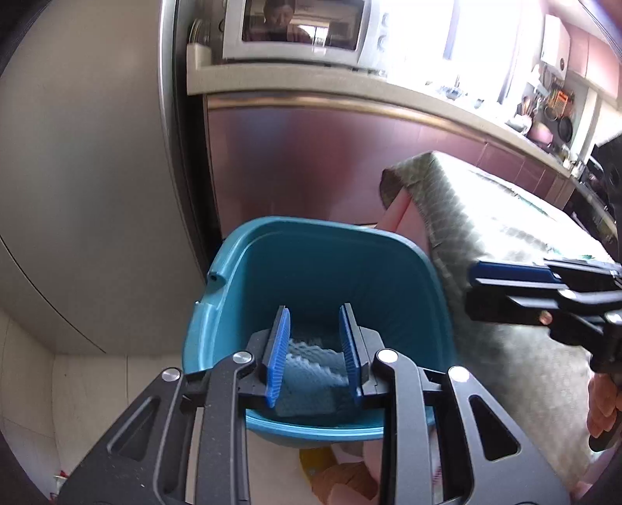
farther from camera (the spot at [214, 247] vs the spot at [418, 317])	the spot at [214, 247]
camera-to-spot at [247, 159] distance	39.9 centimeters
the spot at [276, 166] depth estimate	42.7 centimeters
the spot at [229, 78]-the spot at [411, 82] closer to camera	the spot at [229, 78]
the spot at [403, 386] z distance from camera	6.1 centimeters
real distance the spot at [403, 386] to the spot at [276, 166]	42.9 centimeters
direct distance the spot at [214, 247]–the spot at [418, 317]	48.6 centimeters
